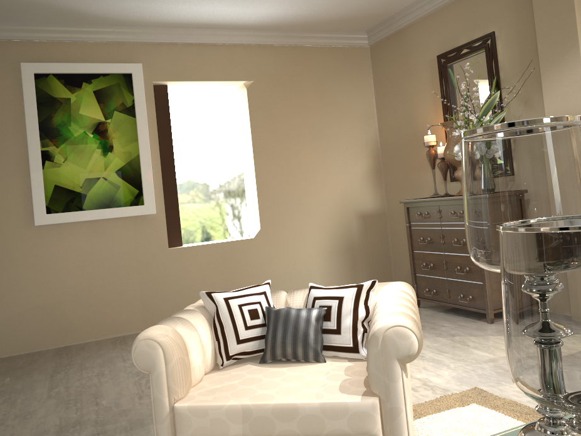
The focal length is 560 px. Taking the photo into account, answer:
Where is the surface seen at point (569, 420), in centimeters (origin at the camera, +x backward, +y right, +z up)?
(-91, 44, -32)

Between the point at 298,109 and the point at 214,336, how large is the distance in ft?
10.7

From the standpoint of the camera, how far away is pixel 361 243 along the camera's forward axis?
511cm

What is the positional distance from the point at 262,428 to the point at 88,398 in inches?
63.7

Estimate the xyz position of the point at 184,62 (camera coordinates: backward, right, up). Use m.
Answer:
(-4.45, -0.87, 1.27)

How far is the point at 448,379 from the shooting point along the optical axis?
261cm

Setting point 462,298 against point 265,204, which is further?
point 265,204

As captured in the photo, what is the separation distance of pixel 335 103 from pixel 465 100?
169 cm

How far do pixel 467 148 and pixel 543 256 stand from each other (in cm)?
36

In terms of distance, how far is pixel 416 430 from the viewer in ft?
6.84

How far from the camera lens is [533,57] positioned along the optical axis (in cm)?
352

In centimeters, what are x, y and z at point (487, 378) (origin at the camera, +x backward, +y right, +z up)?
(-257, 89, -72)

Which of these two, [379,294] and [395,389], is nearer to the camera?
[395,389]

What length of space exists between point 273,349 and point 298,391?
0.27 meters

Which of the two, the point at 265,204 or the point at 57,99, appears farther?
the point at 265,204

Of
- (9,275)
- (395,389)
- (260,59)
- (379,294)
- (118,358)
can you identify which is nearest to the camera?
(395,389)

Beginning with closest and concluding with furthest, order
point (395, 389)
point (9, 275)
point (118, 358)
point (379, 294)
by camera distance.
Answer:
point (395, 389)
point (379, 294)
point (118, 358)
point (9, 275)

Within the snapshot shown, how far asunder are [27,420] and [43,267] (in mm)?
1635

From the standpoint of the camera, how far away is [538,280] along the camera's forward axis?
2.67 ft

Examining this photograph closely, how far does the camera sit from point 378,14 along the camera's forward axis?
4652mm

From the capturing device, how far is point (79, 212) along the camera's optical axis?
4.07 metres

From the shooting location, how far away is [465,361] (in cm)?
285

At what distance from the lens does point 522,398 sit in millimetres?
2312
